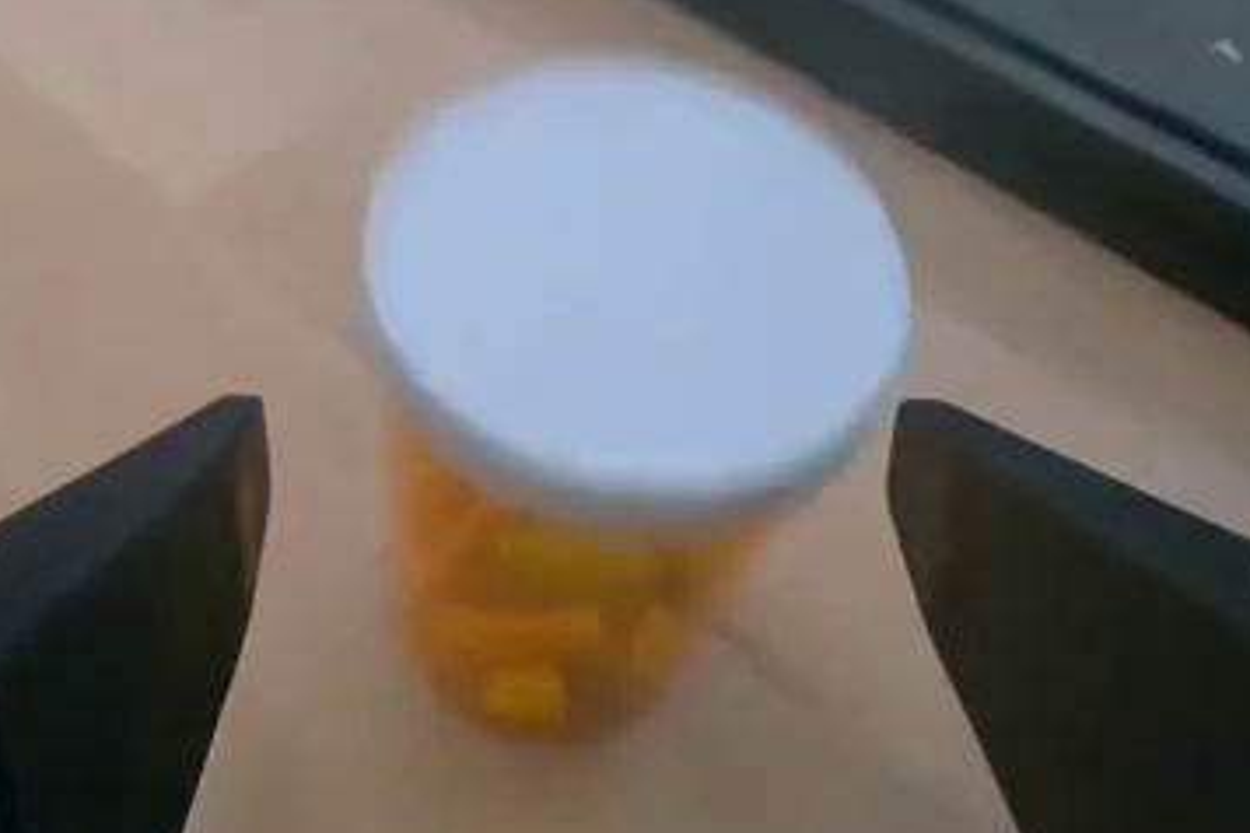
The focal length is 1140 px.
How wide is the white cap from the gripper's point of view? Measure in cm. Roughly is fine. Write numbers in words. four centimetres
camera to the white cap distance pls
Measure in cm. Roughly is fine. Write numbers in words. nine centimetres
